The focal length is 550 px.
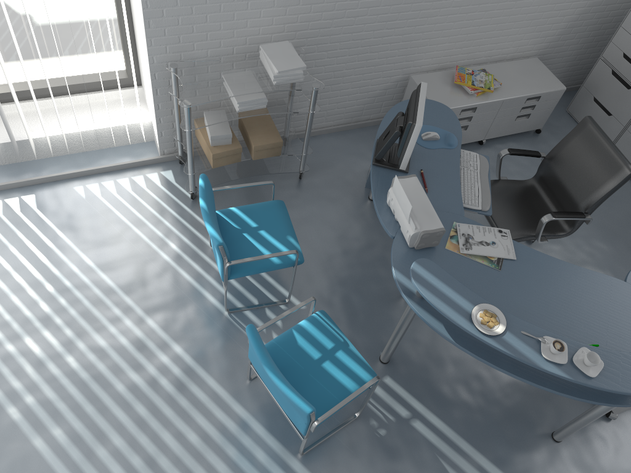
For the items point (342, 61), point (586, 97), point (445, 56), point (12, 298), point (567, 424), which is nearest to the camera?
point (567, 424)

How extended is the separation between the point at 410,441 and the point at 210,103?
7.56ft

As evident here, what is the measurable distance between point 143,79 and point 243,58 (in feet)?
2.83

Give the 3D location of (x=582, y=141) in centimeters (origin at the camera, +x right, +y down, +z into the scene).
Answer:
(166, -59, 340)

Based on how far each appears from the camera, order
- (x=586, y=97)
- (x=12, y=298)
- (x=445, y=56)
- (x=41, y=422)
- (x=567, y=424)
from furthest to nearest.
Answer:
1. (x=586, y=97)
2. (x=445, y=56)
3. (x=12, y=298)
4. (x=567, y=424)
5. (x=41, y=422)

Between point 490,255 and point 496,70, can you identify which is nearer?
point 490,255

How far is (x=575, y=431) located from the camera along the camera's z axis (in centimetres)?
293

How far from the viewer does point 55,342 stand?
3032mm

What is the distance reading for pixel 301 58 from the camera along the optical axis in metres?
3.51

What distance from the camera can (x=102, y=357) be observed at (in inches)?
119

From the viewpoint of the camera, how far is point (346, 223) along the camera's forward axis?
3.84m

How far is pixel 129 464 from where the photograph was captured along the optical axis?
2.71 meters

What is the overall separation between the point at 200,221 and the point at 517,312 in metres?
2.08

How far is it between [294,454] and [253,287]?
1.03 metres

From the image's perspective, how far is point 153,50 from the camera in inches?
128

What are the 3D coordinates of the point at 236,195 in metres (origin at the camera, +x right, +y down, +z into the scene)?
(-0.56, -0.29, 3.85)

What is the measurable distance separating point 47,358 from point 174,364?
680mm

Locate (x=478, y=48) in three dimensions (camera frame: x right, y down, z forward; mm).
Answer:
(1283, -1482, 4301)

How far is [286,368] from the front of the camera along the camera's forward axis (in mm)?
2711

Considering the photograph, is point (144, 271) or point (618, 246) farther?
point (618, 246)

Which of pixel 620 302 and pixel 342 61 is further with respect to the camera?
pixel 342 61

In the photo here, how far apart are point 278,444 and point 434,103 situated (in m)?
2.30

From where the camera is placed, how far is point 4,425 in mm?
2739
